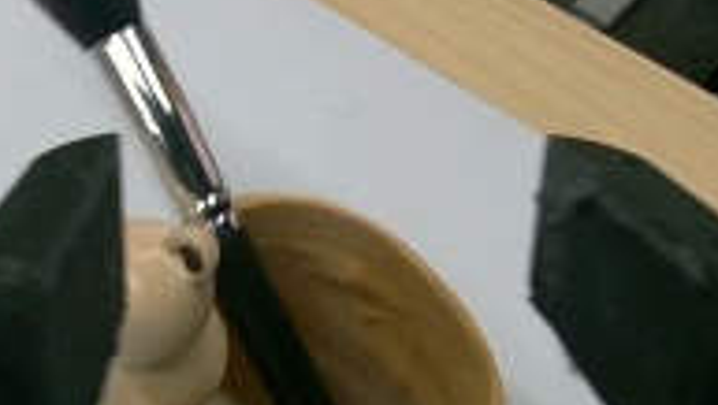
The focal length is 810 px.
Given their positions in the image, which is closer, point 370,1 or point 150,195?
point 150,195

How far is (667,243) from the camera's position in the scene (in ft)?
0.263

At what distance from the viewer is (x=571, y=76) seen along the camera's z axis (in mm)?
365

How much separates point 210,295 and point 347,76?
18.3 centimetres

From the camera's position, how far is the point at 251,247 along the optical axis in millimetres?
164

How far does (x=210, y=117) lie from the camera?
0.289 meters

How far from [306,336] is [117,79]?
92mm

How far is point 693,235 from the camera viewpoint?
81mm

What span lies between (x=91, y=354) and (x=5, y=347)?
0.050 ft

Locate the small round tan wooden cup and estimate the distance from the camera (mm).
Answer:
[403,391], 208 mm

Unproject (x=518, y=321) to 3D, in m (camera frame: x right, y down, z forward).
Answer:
(0.049, 0.037, 0.262)

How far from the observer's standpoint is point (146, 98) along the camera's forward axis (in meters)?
0.154

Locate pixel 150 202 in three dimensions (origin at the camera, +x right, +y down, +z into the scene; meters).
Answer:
(-0.069, 0.000, 0.263)

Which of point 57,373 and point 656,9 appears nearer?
point 57,373

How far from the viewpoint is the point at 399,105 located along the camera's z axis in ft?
1.011

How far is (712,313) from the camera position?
0.248 ft

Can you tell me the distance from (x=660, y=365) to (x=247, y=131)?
22.1 centimetres

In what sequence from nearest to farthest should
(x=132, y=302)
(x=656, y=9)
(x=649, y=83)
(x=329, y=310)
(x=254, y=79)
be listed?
(x=132, y=302) → (x=329, y=310) → (x=254, y=79) → (x=649, y=83) → (x=656, y=9)
